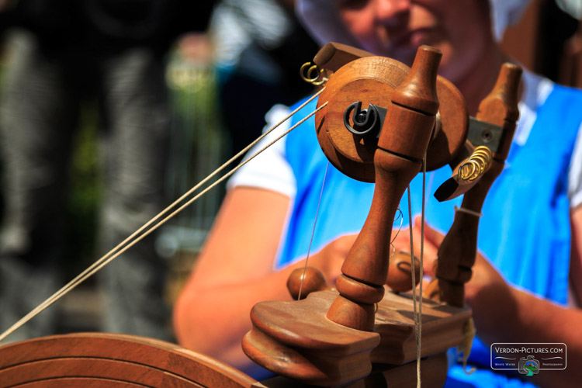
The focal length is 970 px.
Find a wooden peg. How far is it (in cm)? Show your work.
Position in the image: (387, 190)
Edge pixels: (348, 325), (431, 48)
Size in pixels = sqrt((431 - 348)^2 + (325 - 48)^2) = 289 px
Real size: about 21.1 cm
Depth = focal length * real size / size in pixels = 970 * 21.1 / 289 = 70.8 cm
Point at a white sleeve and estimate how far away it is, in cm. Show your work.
Position in the image: (268, 160)
Edge pixels: (261, 188), (282, 105)
Size in pixels = sqrt((282 - 261)^2 + (188 - 105)^2) = 86 px
Real size: about 10.8 cm
Depth = focal length * real size / size in pixels = 970 * 10.8 / 86 = 121.8 cm
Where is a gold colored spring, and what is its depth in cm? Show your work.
Position in the image: (476, 164)
Edge pixels: (461, 179), (489, 149)
Size in pixels = sqrt((489 - 461)^2 + (179 - 149)^2) = 41 px
Real size: about 3.3 cm
Depth = focal length * real size / size in pixels = 970 * 3.3 / 41 = 78.1 cm
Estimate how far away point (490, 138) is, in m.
0.838
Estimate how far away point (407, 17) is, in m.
1.067
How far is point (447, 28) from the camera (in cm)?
108.9
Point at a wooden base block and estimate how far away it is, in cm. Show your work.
Position in the image: (308, 341)
Edge pixels: (252, 327), (368, 358)
Size in pixels = sqrt((368 - 252)^2 + (358 - 327)^2) = 120 px
Real size: about 8.5 cm
Depth = focal length * real size / size in pixels = 970 * 8.5 / 120 = 68.7 cm
